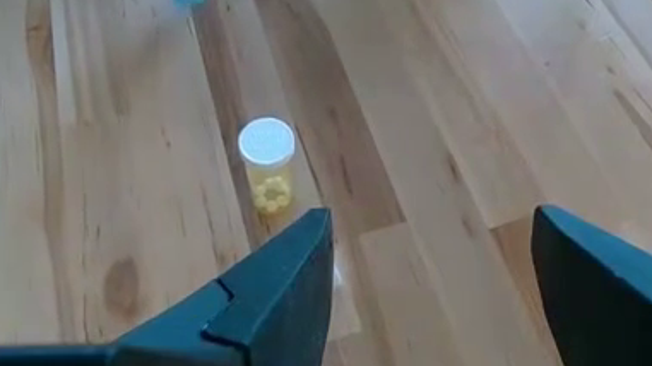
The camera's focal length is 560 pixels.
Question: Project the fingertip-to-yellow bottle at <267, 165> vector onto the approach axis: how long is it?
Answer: roughly 143 mm

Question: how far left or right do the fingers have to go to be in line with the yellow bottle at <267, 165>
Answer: left: 68 mm

